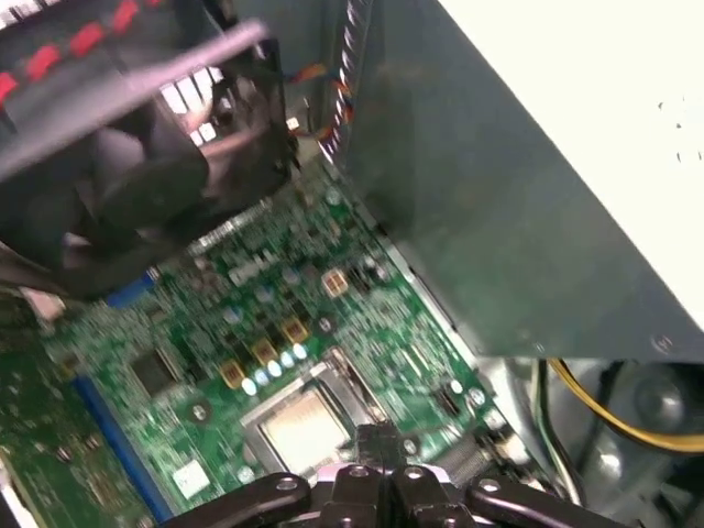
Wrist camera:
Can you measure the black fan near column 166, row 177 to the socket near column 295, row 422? 0.135 m
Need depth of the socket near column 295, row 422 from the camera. 0.212 m
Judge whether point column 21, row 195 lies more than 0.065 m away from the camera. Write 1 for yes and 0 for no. 1
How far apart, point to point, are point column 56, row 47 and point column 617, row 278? 0.137 m
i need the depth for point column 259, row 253 0.233 m
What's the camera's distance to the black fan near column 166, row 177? 0.129 m
